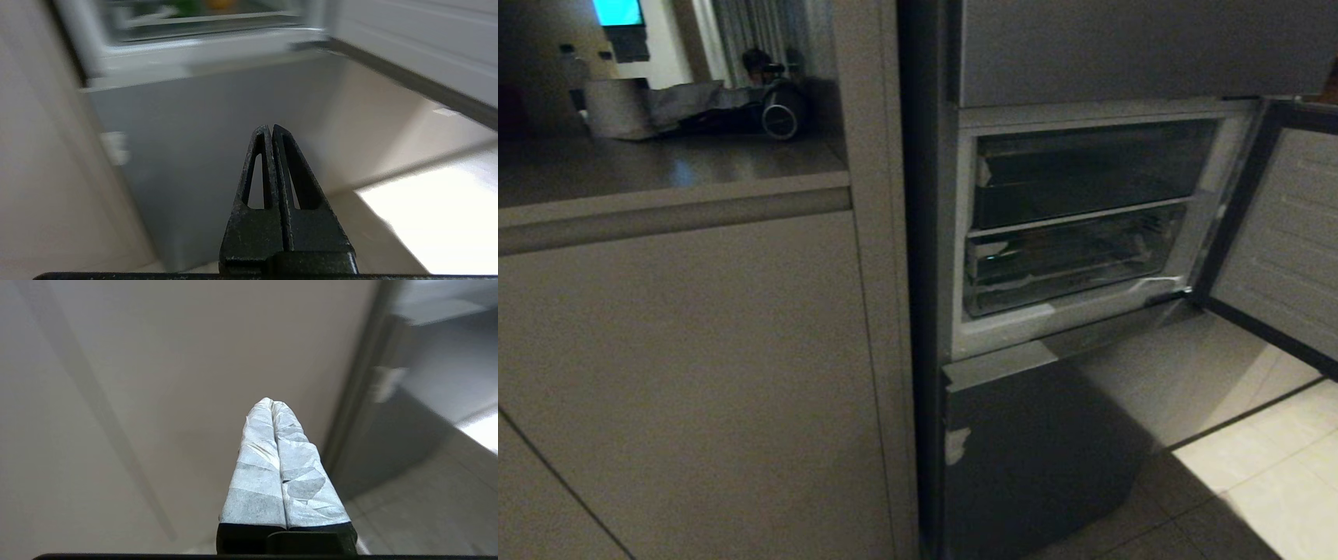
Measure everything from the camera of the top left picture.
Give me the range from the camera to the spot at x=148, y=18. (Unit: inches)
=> I'd say 20.2 inches.
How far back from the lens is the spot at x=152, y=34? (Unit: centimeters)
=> About 53.1 centimeters from the camera.
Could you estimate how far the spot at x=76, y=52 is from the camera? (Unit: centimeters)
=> I'd say 46.8 centimeters.
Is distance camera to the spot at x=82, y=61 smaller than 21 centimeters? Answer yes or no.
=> no
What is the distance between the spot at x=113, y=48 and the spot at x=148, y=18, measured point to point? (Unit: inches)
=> Roughly 3.7 inches in a straight line.
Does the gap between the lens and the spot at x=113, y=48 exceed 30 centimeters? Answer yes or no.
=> yes
